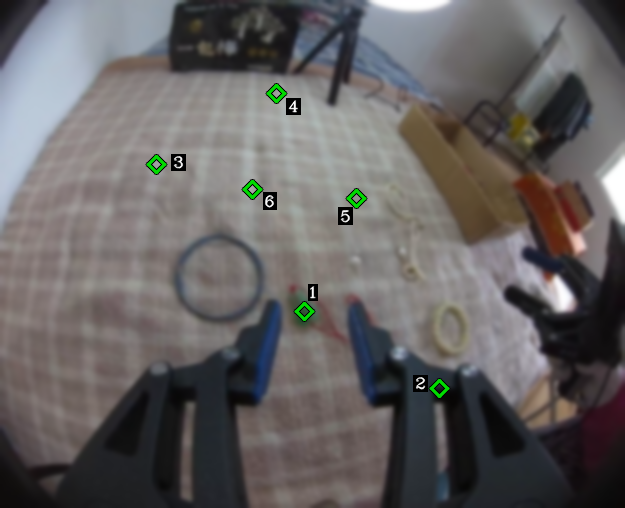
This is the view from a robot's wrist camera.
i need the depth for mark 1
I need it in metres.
Approx. 0.187 m
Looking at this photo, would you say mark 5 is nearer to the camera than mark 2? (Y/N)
N
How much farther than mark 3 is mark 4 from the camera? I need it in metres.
Approx. 0.131 m
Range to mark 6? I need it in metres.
Approx. 0.226 m
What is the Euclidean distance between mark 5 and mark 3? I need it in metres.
Approx. 0.221 m
